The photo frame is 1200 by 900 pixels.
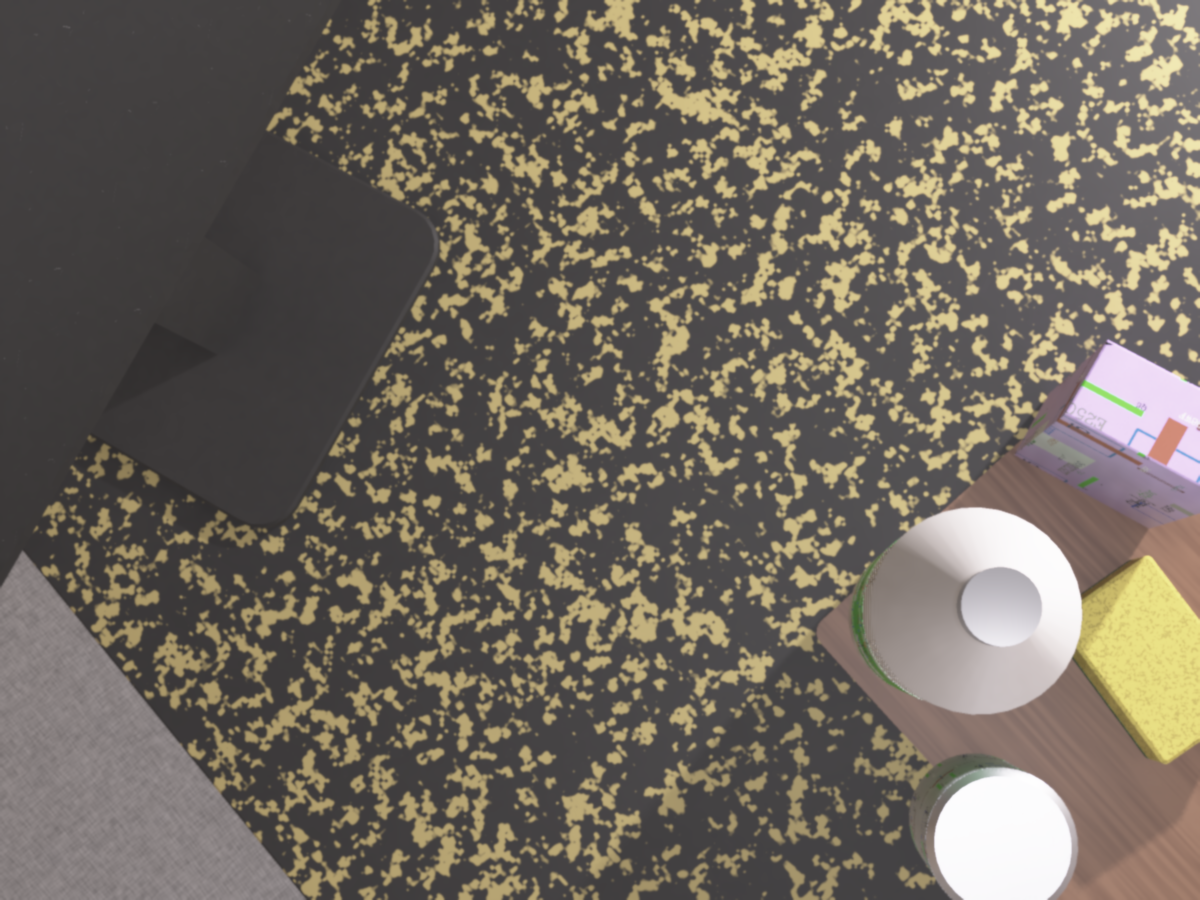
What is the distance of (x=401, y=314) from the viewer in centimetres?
93.5

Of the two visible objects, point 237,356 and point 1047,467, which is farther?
point 237,356

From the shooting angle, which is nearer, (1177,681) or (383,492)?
(1177,681)

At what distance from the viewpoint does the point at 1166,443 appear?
72.1 cm

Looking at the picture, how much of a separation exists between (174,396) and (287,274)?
0.336ft

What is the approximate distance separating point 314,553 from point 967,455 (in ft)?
1.295

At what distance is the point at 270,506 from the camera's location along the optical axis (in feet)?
3.050

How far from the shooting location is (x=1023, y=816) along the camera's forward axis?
0.760 m

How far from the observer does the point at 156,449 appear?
0.943 metres

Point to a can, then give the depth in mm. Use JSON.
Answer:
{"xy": [992, 831], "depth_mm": 761}

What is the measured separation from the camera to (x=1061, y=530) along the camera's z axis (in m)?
0.882

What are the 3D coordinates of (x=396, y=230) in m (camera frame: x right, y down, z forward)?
(-0.125, -0.135, 0.942)

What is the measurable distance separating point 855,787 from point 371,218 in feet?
1.466

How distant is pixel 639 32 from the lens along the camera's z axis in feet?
3.116

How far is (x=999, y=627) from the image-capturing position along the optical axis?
1.896ft

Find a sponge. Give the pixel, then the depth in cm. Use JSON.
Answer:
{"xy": [1143, 657], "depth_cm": 83.0}

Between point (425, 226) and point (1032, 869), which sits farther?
point (425, 226)

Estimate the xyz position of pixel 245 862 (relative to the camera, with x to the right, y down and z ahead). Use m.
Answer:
(-0.401, 0.466, 1.733)

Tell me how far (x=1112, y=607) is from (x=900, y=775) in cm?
15.3
